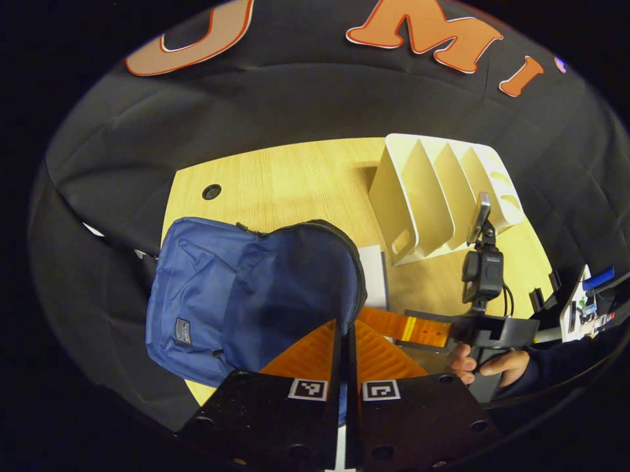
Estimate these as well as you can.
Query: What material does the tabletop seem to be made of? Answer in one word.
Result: Wood
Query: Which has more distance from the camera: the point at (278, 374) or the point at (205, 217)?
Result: point at (205, 217)
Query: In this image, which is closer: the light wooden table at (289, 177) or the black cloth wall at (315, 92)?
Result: black cloth wall
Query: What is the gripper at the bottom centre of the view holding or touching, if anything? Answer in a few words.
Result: Possibly the edge of the blue bag
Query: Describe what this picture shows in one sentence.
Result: A wide-angle view from a gripper shows a blue bag and an off-white divided organizer on a light table, with a second gripper held by a hand on the right and dark fabric behind.
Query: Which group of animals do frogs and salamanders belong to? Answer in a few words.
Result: Amphibians
